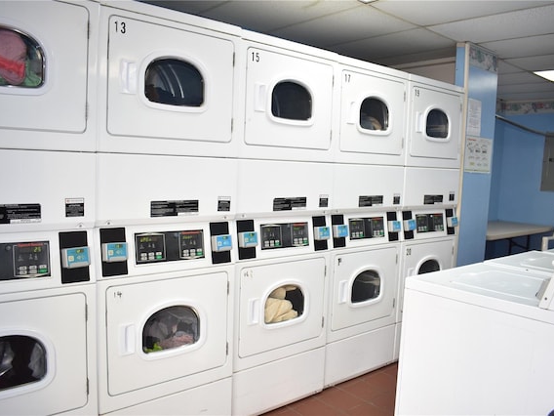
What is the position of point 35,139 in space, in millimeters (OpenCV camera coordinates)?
(-984, -280, 1831)

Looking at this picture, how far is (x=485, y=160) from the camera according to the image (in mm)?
4257

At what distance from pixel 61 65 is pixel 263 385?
2044 millimetres

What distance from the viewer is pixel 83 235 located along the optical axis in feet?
6.52

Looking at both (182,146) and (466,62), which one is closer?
(182,146)

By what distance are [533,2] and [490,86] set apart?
56.7 inches

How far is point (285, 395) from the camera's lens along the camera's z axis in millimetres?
2853

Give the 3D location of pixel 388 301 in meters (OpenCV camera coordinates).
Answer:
(0.87, 0.72, 3.49)

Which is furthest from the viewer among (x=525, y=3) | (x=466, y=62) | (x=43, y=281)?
(x=466, y=62)

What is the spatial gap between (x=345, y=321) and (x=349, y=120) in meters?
1.40

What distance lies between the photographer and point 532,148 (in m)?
6.66

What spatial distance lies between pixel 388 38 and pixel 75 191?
291cm

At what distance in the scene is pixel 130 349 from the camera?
2.15 m

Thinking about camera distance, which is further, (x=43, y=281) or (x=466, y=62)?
(x=466, y=62)

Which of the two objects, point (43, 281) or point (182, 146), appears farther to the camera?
point (182, 146)

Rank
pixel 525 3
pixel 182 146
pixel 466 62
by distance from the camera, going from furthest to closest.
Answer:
1. pixel 466 62
2. pixel 525 3
3. pixel 182 146

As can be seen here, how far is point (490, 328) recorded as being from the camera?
1726mm

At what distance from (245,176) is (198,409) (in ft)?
4.23

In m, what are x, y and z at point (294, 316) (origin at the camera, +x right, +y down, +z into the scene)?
(0.11, 0.69, 2.86)

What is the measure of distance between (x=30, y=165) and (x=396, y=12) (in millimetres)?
2531

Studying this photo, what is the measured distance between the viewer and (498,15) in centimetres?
312

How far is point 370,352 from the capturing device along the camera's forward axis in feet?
11.2

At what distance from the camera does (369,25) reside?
3459 mm
